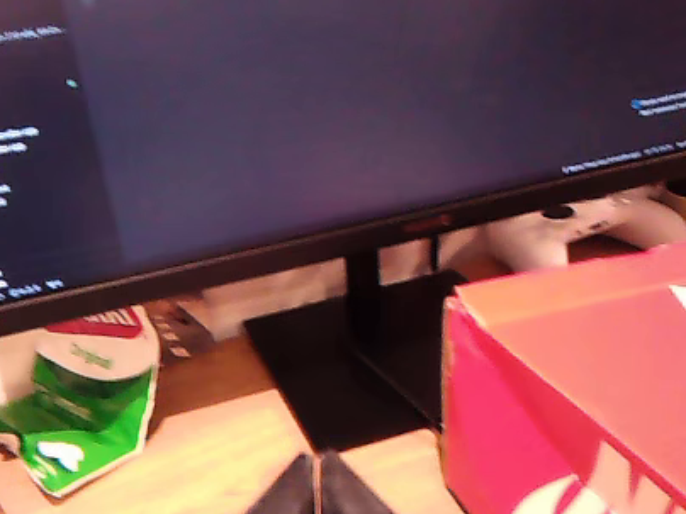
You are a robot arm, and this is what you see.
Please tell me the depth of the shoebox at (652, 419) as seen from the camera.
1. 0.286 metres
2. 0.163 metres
1
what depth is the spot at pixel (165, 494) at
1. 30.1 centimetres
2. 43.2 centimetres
2
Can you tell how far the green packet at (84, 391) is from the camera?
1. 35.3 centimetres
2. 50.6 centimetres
2
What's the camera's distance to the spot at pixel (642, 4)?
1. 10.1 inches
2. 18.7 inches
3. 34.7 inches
2
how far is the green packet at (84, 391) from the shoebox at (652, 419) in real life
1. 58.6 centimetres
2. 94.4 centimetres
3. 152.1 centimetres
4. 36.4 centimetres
4
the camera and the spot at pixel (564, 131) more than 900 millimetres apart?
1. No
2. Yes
1
